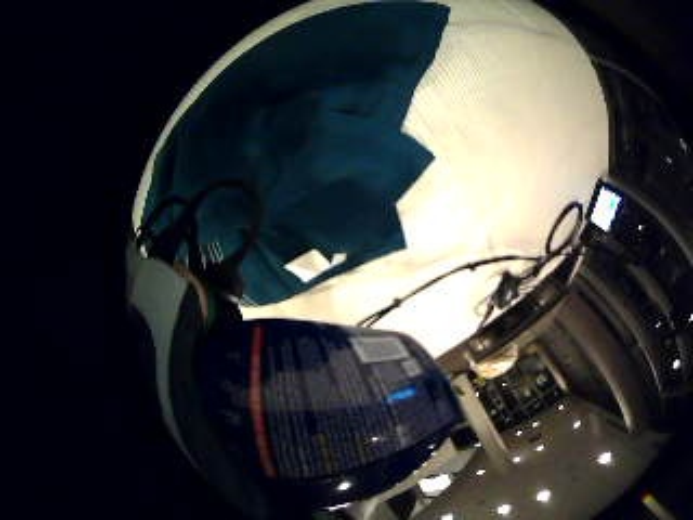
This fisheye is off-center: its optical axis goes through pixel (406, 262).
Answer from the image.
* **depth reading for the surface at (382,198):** 158 millimetres
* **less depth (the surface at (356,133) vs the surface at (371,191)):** the surface at (356,133)
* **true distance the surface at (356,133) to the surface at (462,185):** 121 millimetres
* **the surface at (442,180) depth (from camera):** 169 millimetres
